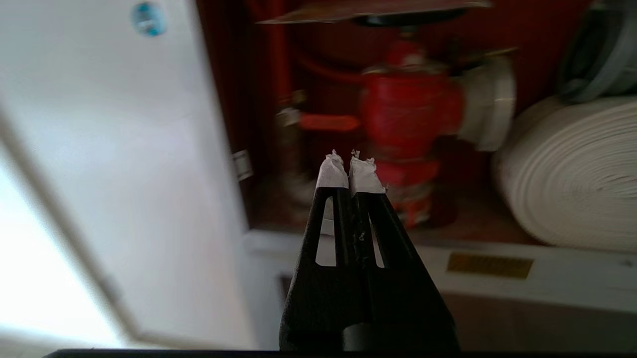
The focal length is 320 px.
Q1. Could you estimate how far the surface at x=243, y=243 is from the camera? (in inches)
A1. 18.1 inches.

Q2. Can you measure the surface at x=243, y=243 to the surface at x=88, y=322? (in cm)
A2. 104.5 centimetres.

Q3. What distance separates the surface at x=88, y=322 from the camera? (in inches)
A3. 44.0 inches.

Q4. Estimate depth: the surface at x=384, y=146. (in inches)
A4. 15.4 inches.

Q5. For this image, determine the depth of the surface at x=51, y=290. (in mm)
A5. 1045 millimetres.

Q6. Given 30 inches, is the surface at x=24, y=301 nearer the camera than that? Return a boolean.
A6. False

